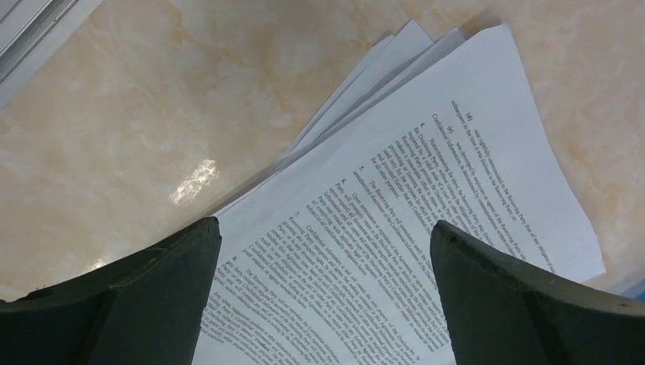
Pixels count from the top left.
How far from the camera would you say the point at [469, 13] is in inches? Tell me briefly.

It's roughly 7.8 inches from the lens.

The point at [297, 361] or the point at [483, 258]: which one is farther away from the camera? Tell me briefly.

The point at [297, 361] is further away.

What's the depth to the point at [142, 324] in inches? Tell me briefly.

Looks like 3.5 inches.

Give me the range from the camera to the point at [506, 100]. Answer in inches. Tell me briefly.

Approximately 8.5 inches.

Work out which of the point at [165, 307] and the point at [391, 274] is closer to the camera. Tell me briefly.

The closer one is the point at [165, 307].

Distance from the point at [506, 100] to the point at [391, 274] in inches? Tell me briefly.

Estimated: 5.2 inches.

